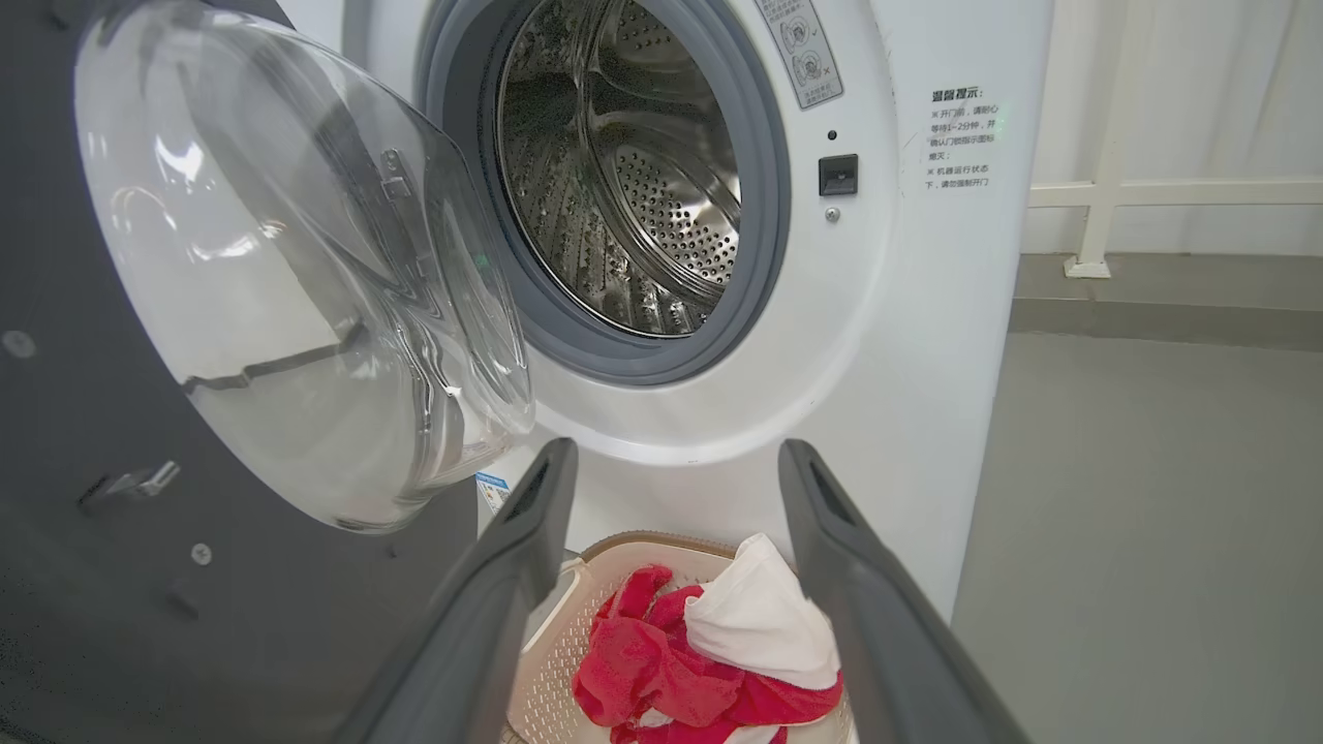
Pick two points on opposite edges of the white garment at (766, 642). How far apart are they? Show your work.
Actual size ≈ 11.7 cm
Endpoints: (718, 576), (797, 685)
Apparent size = √((797 − 718)² + (685 − 576)²) = 135 px
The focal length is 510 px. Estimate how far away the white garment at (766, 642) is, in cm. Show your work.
Distance from the camera = focal length × actual size ÷ apparent size = 510 × 11.7 ÷ 135 = 44.2 cm
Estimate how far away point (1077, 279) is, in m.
1.00
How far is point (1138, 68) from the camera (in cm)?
83.4
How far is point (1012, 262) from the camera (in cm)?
27.2
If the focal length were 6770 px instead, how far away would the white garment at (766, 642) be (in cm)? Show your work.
Distance from the camera = focal length × actual size ÷ apparent size = 6770 × 11.7 ÷ 135 = 586.7 cm
